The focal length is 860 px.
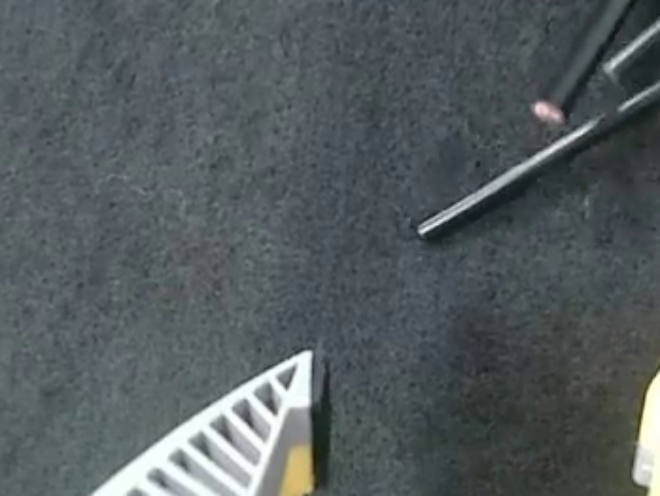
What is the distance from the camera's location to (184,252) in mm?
164

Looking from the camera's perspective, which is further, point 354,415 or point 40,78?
point 40,78

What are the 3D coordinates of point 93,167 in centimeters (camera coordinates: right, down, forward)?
(-4.7, -1.6, 17.3)

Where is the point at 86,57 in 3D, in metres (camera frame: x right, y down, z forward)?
(-0.050, -0.039, 0.179)

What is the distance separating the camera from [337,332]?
15.2cm

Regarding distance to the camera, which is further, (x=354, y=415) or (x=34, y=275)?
(x=34, y=275)

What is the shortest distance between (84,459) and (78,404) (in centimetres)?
1.0

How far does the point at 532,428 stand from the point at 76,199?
0.098 meters

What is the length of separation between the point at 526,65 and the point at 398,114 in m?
0.024

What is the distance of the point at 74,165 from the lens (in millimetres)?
175

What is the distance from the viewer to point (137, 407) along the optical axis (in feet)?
0.527

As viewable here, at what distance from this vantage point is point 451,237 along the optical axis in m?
0.150

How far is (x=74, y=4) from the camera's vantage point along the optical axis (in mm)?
182

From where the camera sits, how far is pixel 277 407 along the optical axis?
11.6cm

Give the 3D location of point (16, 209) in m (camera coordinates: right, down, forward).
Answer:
(-0.063, -0.008, 0.177)

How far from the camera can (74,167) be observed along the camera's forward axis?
6.87 inches

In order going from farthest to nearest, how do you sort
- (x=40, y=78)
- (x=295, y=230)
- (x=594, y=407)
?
(x=40, y=78)
(x=295, y=230)
(x=594, y=407)

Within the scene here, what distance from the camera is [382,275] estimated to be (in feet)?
0.499

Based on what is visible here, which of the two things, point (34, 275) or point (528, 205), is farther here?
point (34, 275)

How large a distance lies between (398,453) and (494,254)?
0.123 feet

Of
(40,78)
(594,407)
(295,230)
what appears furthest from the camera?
(40,78)

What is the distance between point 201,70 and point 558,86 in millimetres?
69

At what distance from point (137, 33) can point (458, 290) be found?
84mm
